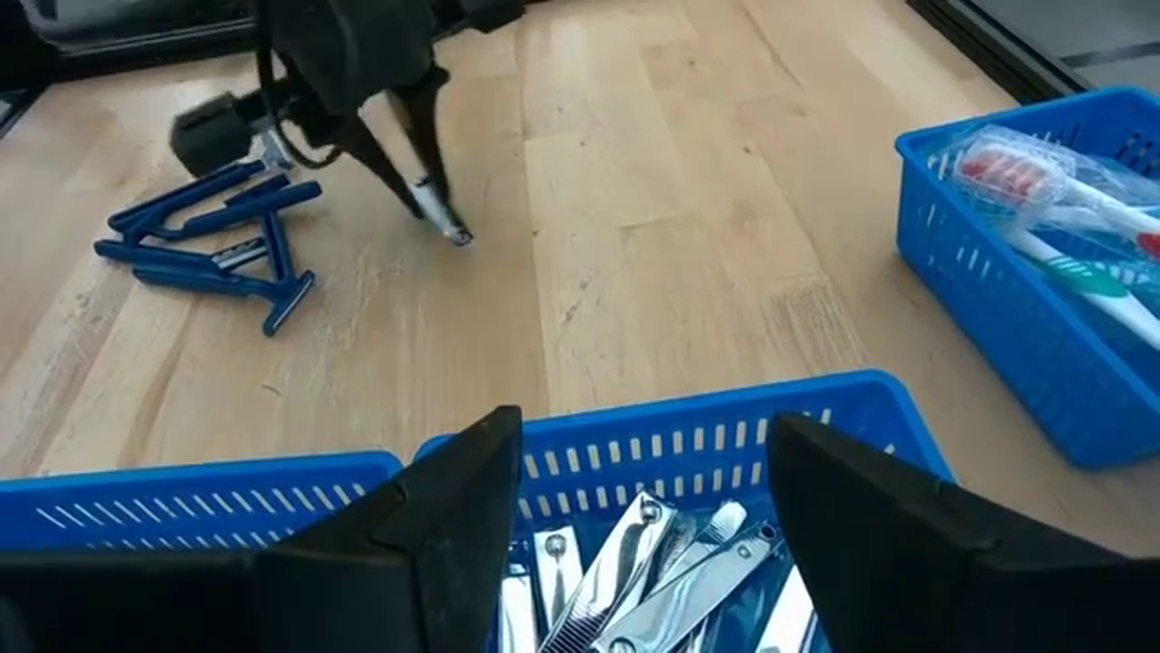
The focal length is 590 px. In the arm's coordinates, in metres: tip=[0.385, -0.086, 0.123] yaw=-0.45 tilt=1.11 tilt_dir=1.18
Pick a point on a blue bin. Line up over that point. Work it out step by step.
Blue bin: at (1077, 369)
Where the gripper would land: (653, 612)
Gap right in the image ≈ 0.145 m
Gap up in the image ≈ 0.060 m
Image right, in the arm's axes = (cos(yaw), sin(yaw)) = (cos(-0.45), sin(-0.45)) = (0.900, -0.435)
Image up, in the arm's axes = (-sin(yaw), cos(yaw)) = (0.435, 0.900)
Move = gap right · image right + gap up · image up = 0.145 · (0.900, -0.435) + 0.060 · (0.435, 0.900) = (0.157, -0.009) m
New position = tip + move = (0.385, -0.086) + (0.157, -0.009) = (0.542, -0.095) m
Distance to move = √(0.157² + (-0.009)²) = 0.157 m
Lined up already (within 0.02 m)? 0.157 ≥ 0.02, so no
